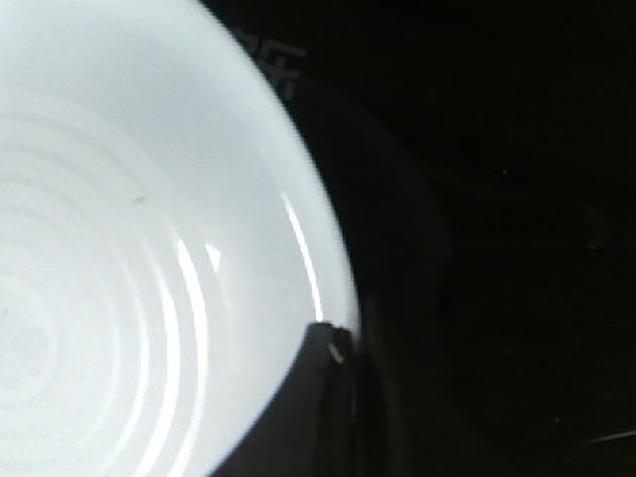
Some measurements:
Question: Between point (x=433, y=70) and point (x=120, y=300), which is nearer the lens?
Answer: point (x=120, y=300)

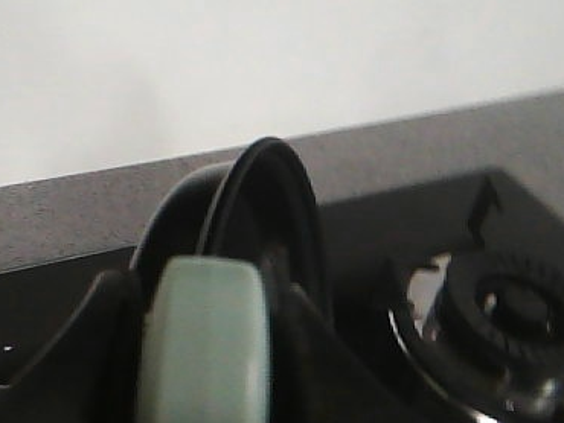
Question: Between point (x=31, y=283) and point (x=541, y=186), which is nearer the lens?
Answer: point (x=31, y=283)

